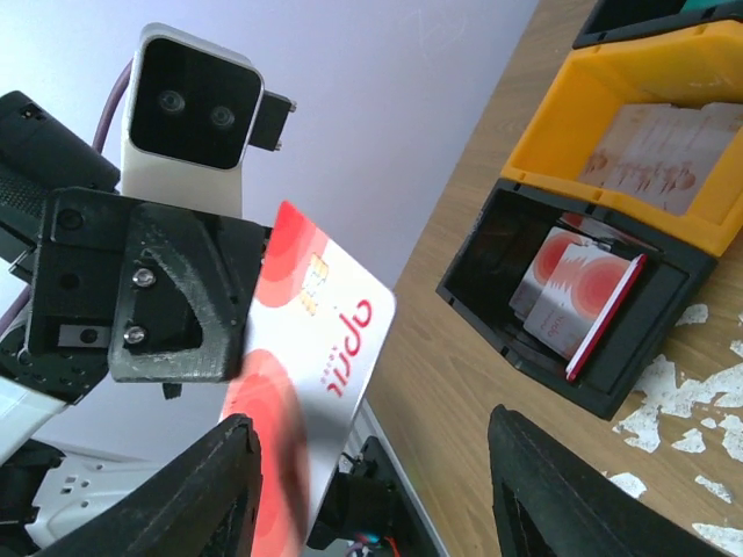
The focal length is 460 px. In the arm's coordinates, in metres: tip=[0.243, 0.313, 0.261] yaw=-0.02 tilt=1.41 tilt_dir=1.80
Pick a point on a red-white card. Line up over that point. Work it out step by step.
Red-white card: at (320, 313)
Where the gripper would land: (375, 436)
Gap right in the picture ~ 0.013 m, ignoring height (the point only appears left of the landing spot because of the viewpoint)
Gap up in the picture ~ 0.014 m
Picture right, in the arm's axes = (cos(yaw), sin(yaw)) = (cos(-0.02), sin(-0.02)) = (1.000, -0.020)
Picture up, in the arm's axes = (-sin(yaw), cos(yaw)) = (0.020, 1.000)
Move = gap right * picture right + gap up * picture up = 0.013 * (1.000, -0.020) + 0.014 * (0.020, 1.000) = (0.013, 0.014) m
Target = tip + move = (0.243, 0.313) + (0.013, 0.014) = (0.256, 0.327) m
Distance to move = sqrt(0.013**2 + 0.014**2) = 0.019 m
Lined up before moving (within 0.02 m)? 0.019 < 0.02, so yes
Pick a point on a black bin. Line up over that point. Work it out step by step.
Black bin: at (478, 284)
Where the gripper would land: (375, 436)
Gap right in the picture ~ -0.120 m, ignoring height (the point only appears right of the landing spot because of the viewpoint)
Gap up in the picture ~ 0.266 m
Picture right, in the arm's axes = (cos(yaw), sin(yaw)) = (cos(-0.02), sin(-0.02)) = (1.000, -0.020)
Picture up, in the arm's axes = (-sin(yaw), cos(yaw)) = (0.020, 1.000)
Move = gap right * picture right + gap up * picture up = -0.120 * (1.000, -0.020) + 0.266 * (0.020, 1.000) = (-0.115, 0.268) m
Target = tip + move = (0.243, 0.313) + (-0.115, 0.268) = (0.128, 0.581) m
Distance to move = sqrt((-0.115)**2 + 0.268**2) = 0.292 m
Lined up before moving (within 0.02 m)? 0.292 >= 0.02, so no
